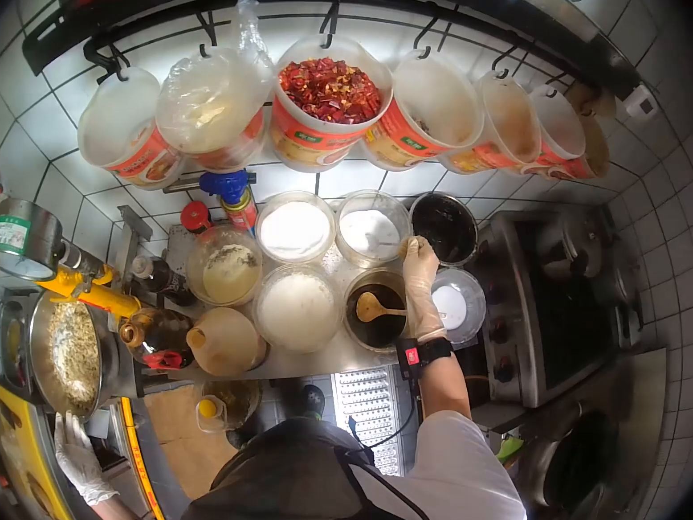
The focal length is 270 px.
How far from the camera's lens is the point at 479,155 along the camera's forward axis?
32.3 centimetres

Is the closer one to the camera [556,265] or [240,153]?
[240,153]

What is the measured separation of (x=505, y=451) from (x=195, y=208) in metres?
1.020

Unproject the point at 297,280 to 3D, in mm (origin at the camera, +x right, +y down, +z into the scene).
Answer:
(-106, 44, 587)

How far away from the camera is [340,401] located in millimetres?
1240

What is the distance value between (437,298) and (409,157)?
1.435 ft

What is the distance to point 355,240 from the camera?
0.664m

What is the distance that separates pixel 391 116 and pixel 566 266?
0.736m

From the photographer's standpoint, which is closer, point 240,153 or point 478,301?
point 240,153

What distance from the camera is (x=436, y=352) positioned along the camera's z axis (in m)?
0.417

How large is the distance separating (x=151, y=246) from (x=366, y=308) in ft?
2.291

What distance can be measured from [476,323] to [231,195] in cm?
63.2

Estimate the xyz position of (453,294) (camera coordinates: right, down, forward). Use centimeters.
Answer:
(27.7, 9.1, 66.7)

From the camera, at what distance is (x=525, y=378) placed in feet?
2.280

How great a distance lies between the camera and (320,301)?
23.27 inches

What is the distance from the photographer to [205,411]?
723 mm

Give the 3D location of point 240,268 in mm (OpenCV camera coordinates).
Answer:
(-254, 21, 621)

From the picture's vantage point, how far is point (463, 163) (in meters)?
0.370

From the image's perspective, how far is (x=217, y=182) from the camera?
43.5cm

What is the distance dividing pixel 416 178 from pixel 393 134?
36.3 cm
